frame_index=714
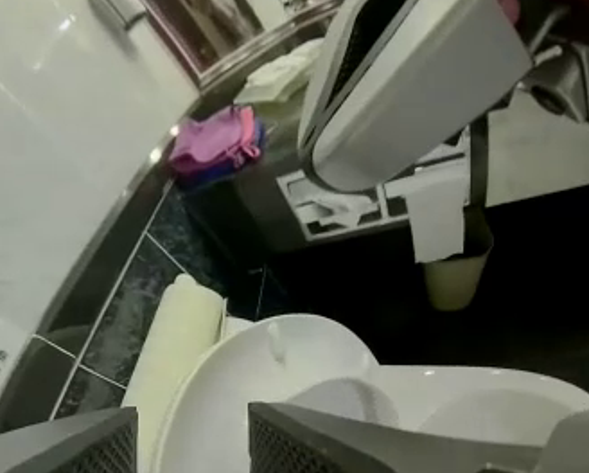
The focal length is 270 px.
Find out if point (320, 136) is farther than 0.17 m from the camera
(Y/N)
N
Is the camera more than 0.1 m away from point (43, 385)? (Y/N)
Y
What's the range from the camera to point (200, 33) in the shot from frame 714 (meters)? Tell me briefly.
The depth is 0.633 m.
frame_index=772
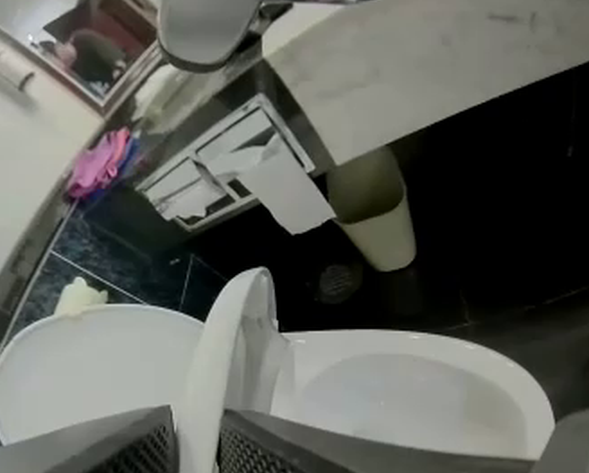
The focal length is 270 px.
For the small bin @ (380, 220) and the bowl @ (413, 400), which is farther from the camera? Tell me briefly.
The small bin is deeper.
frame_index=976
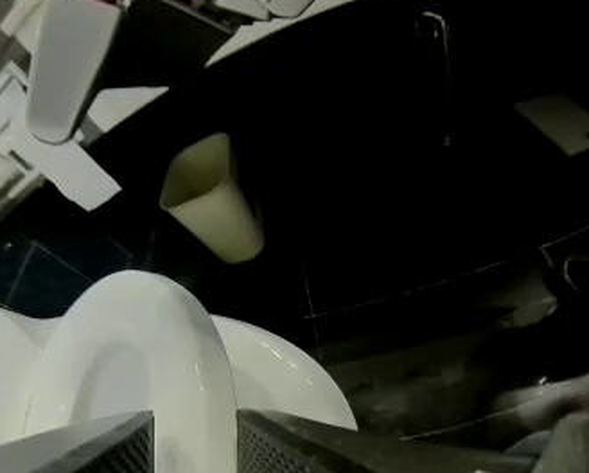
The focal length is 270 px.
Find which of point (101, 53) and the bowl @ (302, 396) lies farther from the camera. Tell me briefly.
The bowl @ (302, 396) sits farther back.
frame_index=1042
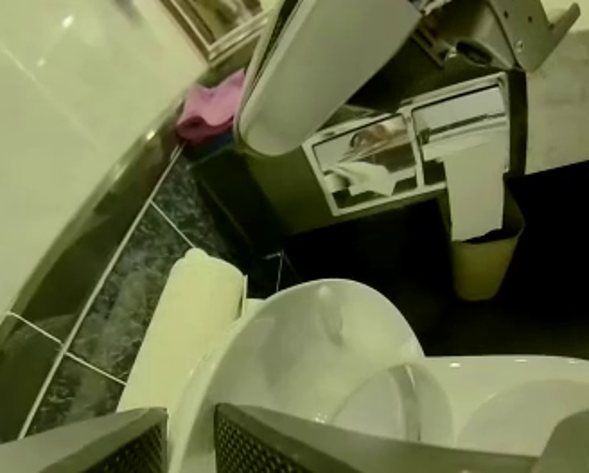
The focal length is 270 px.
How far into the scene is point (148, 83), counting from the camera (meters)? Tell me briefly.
Roughly 0.393 m from the viewpoint.
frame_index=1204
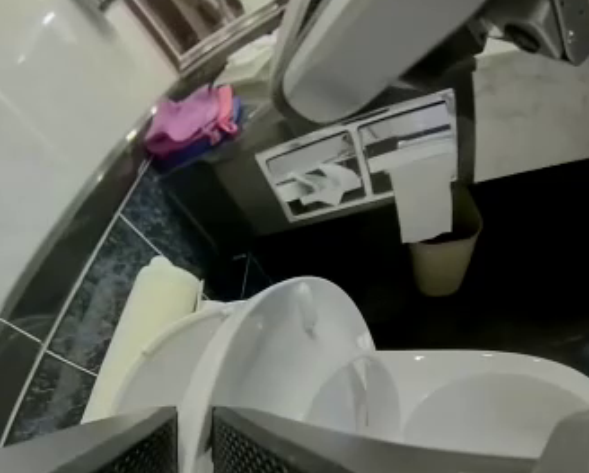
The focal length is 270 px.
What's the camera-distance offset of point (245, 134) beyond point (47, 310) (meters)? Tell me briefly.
I'd say 0.210 m.
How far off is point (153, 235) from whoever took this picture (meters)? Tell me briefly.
I'd say 0.419 m.
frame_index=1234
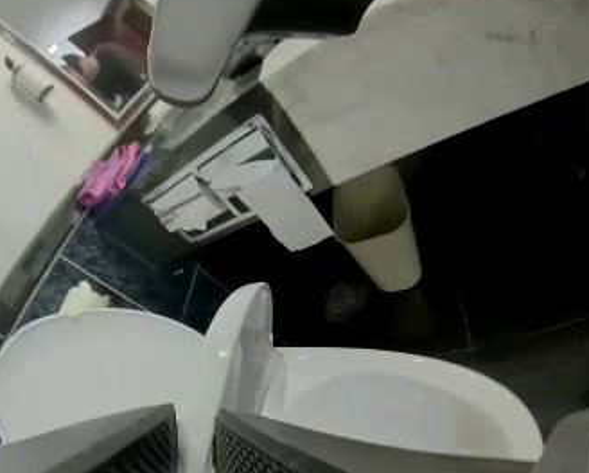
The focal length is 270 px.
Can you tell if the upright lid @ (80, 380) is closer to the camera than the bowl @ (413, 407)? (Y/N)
Y
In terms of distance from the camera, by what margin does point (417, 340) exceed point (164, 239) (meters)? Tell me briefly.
Point (417, 340) sits 0.198 m further back.
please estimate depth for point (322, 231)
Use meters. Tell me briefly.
0.564 m, roughly.
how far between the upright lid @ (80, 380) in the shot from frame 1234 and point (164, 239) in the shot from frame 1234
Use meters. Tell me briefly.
~0.389 m
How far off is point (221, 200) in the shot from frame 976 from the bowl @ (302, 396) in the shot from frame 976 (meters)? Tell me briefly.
Around 0.493 m, point to point.
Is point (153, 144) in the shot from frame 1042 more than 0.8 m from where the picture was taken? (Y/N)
N
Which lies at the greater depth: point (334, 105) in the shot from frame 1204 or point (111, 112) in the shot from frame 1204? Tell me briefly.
Point (111, 112) in the shot from frame 1204 lies farther out.
